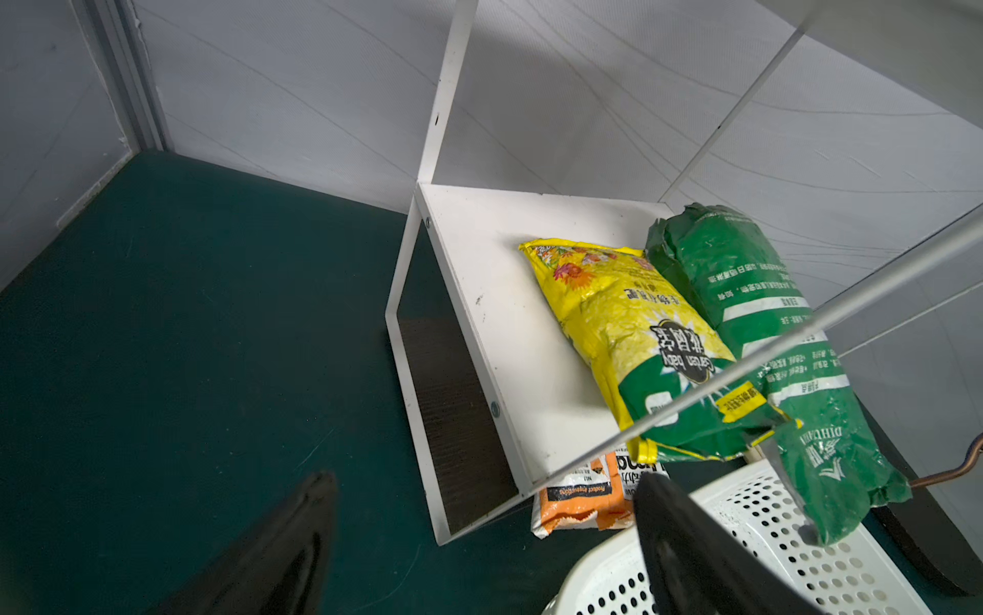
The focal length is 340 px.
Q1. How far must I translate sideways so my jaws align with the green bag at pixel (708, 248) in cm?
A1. right 15.2 cm

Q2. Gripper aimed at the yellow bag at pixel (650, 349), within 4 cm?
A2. no

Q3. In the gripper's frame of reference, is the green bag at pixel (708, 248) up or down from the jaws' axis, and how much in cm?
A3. up 1.0 cm

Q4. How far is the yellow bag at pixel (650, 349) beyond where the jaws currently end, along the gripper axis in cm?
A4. approximately 7.6 cm

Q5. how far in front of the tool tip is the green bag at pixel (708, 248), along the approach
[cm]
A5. approximately 16.2 cm

